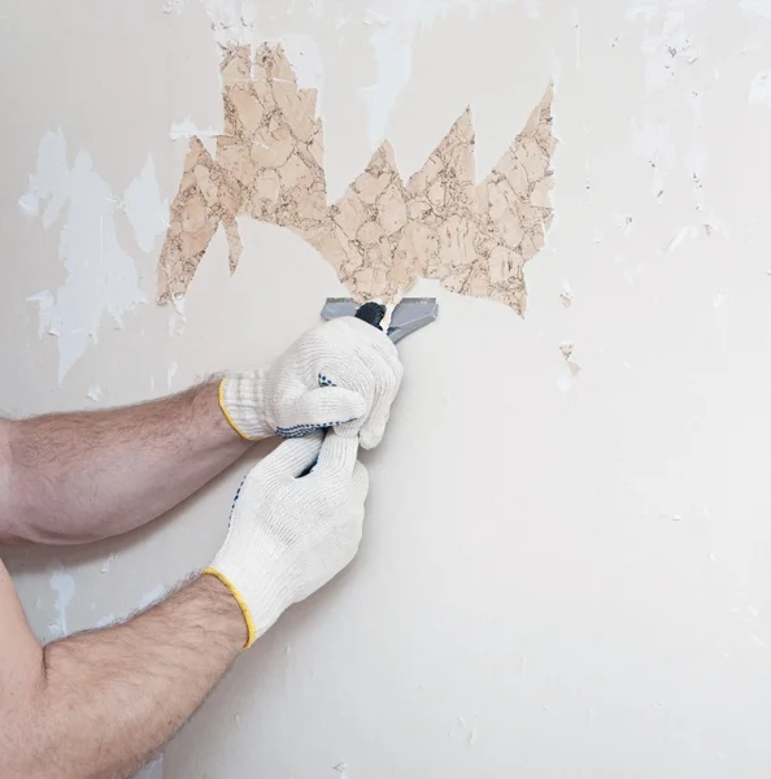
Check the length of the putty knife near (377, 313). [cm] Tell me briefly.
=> close to 21 centimeters
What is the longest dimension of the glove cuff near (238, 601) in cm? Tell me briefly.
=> 7 centimeters, roughly.
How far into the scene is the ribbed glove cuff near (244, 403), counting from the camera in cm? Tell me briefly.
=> I'd estimate 129 centimeters.
